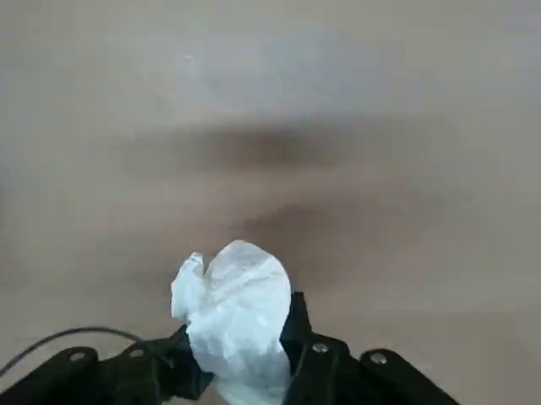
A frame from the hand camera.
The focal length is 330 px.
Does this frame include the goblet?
nope
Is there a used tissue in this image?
yep
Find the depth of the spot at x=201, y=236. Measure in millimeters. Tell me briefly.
Its depth is about 220 millimeters.
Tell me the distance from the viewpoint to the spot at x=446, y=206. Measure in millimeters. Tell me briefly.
About 224 millimeters.
